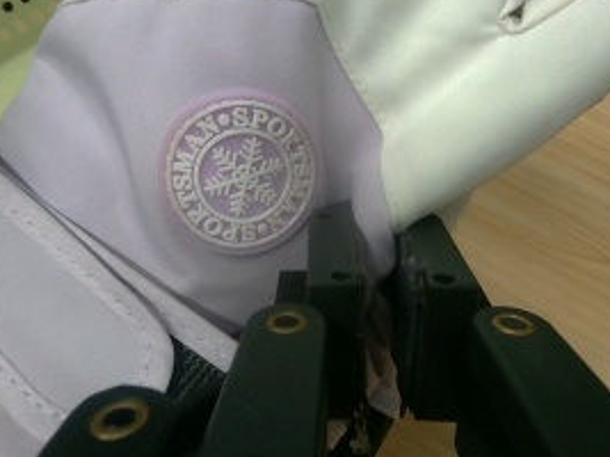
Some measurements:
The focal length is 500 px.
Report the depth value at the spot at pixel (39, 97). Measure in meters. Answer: 0.087
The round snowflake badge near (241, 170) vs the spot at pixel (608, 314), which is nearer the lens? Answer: round snowflake badge near (241, 170)
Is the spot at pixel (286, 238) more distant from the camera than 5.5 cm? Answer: yes
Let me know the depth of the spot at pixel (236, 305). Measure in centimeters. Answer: 9.2
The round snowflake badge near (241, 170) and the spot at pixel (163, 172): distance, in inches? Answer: 0.5
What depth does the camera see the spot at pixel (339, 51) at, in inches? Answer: 3.5
